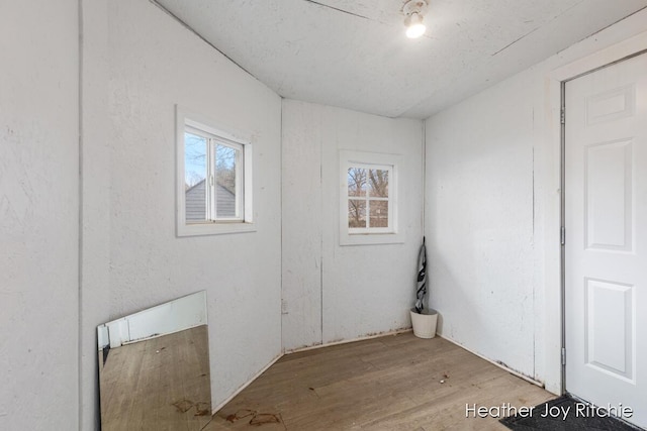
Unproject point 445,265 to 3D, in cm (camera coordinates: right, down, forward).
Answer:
(131, 54, 289)

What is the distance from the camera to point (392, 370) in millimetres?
2262

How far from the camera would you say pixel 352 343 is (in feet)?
9.11

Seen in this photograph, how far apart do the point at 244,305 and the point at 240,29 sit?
6.15 feet

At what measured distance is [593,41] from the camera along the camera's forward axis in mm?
1728

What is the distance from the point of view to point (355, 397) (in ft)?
6.33

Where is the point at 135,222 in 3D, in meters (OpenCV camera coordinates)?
(-0.94, 0.04, 1.35)

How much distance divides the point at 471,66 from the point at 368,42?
901 mm

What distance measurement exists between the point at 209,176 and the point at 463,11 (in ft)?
6.11

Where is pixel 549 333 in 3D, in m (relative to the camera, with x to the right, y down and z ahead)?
(1.65, 0.86, 1.97)

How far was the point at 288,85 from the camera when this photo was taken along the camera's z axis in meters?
2.32

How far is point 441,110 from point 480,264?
5.46 ft

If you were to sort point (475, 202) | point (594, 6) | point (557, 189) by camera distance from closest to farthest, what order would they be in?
point (594, 6)
point (557, 189)
point (475, 202)

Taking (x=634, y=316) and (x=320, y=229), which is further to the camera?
(x=320, y=229)

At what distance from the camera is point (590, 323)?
1789 millimetres

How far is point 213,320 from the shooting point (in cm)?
180

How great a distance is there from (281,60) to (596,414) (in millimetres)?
3154

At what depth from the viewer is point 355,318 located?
2852mm

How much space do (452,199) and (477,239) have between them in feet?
1.62

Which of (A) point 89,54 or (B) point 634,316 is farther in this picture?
(B) point 634,316

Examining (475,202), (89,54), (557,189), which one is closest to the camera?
(89,54)

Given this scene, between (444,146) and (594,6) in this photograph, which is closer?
(594,6)

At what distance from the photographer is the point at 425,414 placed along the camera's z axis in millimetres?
1747
